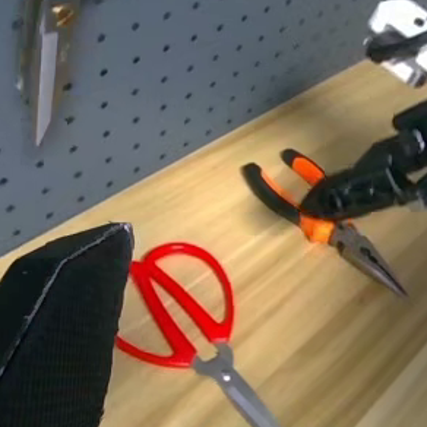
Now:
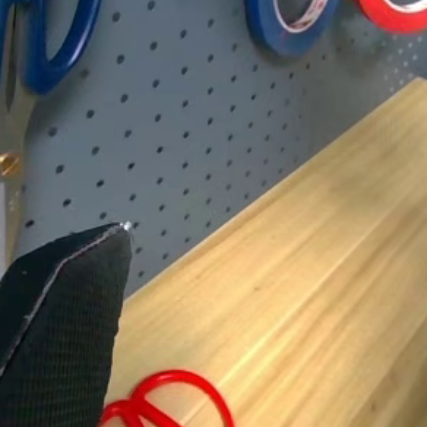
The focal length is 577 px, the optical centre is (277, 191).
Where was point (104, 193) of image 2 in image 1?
[138, 71]
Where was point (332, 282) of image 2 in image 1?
hidden
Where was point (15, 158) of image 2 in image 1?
[70, 11]
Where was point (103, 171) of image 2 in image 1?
[139, 49]
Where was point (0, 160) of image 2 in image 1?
[57, 10]
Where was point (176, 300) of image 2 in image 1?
[192, 185]
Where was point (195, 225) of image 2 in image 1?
[217, 120]
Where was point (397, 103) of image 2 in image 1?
out of view
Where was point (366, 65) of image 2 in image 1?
out of view
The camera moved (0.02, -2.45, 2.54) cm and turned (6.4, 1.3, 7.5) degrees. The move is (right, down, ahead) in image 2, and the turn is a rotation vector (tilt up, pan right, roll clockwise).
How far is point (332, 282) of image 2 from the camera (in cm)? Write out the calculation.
Match in image 1: hidden, so can't triangulate
Depth ≈ 43.4 cm
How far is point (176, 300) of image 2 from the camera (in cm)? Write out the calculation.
Match in image 1: (192, 185)
Lens distortion: small
Without the rotation = (192, 185) rotated by (-6.4, -1.3, -7.5) degrees = (182, 262)
Disparity in y = 262 - 300 = -38 px
Pixels from centre = 262 - 191 = 71 px
Depth = (focal length · move down - pixels from centre · move ahead) / disparity = (577 · (-2.45) - 71 · 2.54) / (-38) = (-1413.65 - 180.34) / (-38) = -1593.99 / (-38) = 41.9 cm
